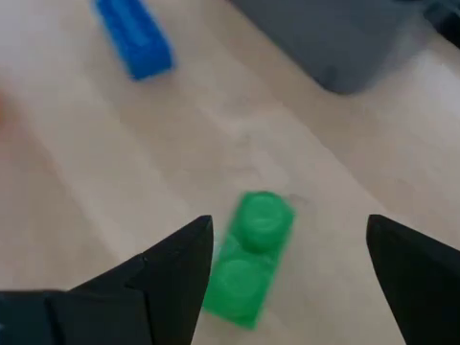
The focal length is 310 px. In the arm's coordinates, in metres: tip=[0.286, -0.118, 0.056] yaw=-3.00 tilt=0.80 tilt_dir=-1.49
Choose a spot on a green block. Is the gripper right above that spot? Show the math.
Green block: at (249, 254)
Spot straight below the gripper: (277, 250)
Gap right in the image ≈ -0.012 m
Gap up in the image ≈ -0.001 m
Image right, in the arm's axes = (cos(yaw), sin(yaw)) = (cos(-3.00), sin(-3.00)) = (-0.990, -0.141)
Image up, in the arm's axes = (-sin(yaw), cos(yaw)) = (0.141, -0.990)
Move = gap right * image right + gap up * image up = -0.012 * (-0.990, -0.141) + (-0.001) * (0.141, -0.990) = (0.012, 0.003) m
New position = tip + move = (0.286, -0.118) + (0.012, 0.003) = (0.298, -0.115) m
Length of the move = sqrt(0.012^2 + 0.003^2) = 0.012 m
Lined up (within 0.02 m)? 0.012 < 0.02, so yes
